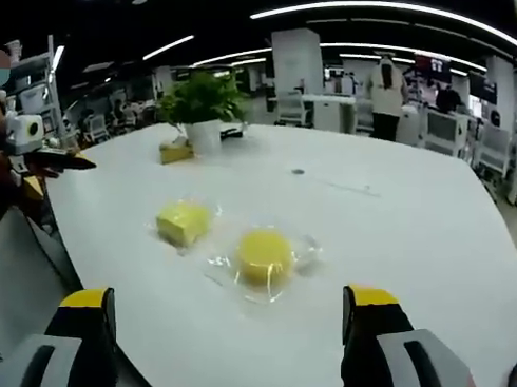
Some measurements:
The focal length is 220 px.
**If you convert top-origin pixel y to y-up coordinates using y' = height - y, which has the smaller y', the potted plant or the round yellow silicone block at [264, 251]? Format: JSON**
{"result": "the round yellow silicone block"}

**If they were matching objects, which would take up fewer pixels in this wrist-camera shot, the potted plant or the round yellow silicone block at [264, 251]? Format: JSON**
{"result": "the potted plant"}

